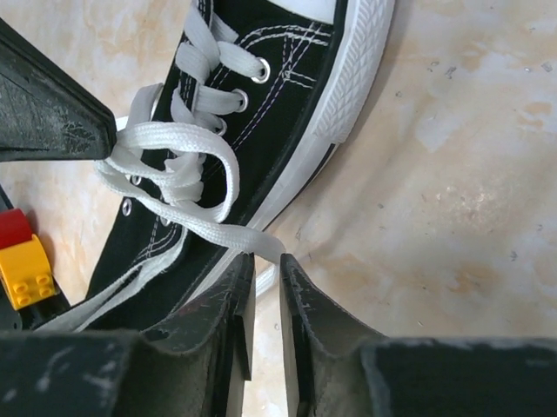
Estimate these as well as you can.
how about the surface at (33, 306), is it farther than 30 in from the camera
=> No.
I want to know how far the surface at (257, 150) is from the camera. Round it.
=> 6 in.
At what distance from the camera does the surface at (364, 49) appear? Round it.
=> 5 in.
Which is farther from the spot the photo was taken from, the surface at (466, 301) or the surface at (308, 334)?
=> The surface at (466, 301).
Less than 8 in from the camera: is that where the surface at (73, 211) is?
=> No.
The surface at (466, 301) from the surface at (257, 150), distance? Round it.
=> 4 in.
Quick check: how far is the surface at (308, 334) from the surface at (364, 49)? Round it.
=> 4 in.
